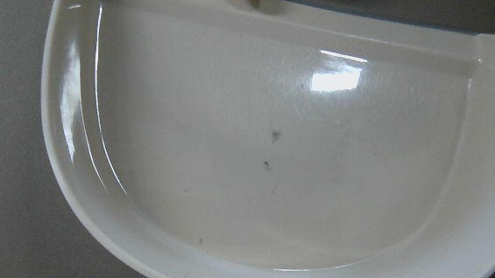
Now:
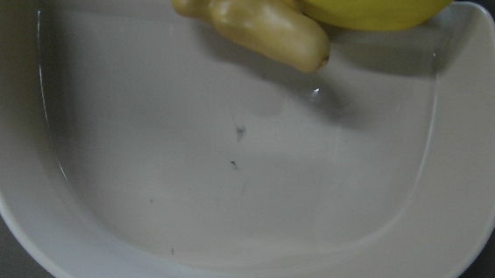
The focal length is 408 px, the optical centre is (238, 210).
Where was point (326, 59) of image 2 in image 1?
moved
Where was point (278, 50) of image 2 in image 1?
moved
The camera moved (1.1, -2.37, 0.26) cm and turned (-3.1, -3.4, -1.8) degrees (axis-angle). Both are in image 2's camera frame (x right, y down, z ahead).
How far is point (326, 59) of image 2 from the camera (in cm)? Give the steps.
Match in image 1: it moved, so can't triangulate
Estimated depth ≈ 17.4 cm
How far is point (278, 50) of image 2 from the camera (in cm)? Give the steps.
Match in image 1: it moved, so can't triangulate
Estimated depth ≈ 17.5 cm
